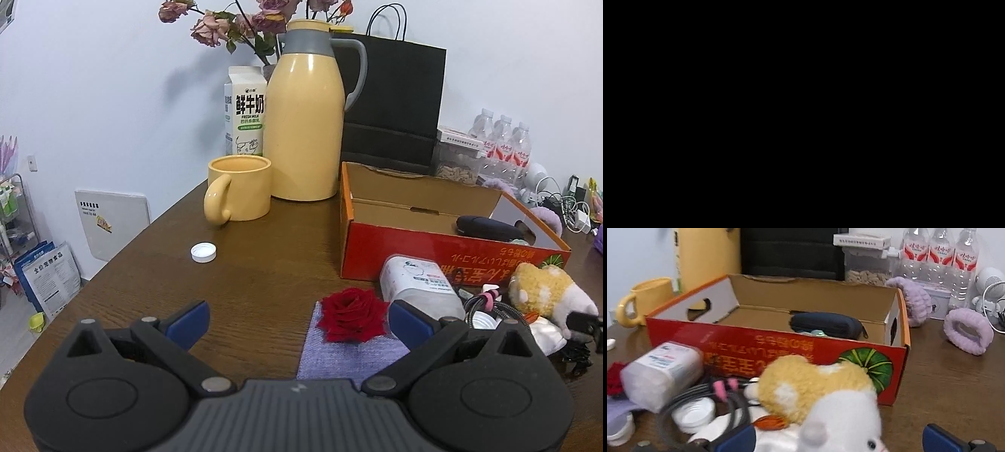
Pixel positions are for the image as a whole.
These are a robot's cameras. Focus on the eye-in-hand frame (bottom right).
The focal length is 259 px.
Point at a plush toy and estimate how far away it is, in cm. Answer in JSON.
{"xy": [819, 406], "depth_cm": 17.8}
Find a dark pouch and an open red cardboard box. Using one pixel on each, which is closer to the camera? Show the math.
Dark pouch: pixel (828, 322), depth ≈ 29.6 cm
Open red cardboard box: pixel (777, 350), depth ≈ 25.2 cm
Comparison: 25.2 < 29.6
Closer to the camera: open red cardboard box
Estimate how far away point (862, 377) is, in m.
0.21
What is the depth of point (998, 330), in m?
0.52
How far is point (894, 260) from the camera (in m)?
0.49
